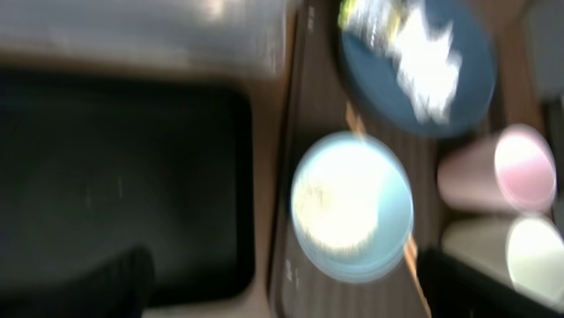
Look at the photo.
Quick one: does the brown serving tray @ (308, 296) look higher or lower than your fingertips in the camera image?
In the camera image, the brown serving tray @ (308, 296) appears lower than the fingertips.
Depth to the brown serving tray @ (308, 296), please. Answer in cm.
Maybe 27.2 cm.
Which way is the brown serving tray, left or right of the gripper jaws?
right
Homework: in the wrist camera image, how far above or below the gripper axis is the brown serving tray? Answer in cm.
You need 16.4 cm down.
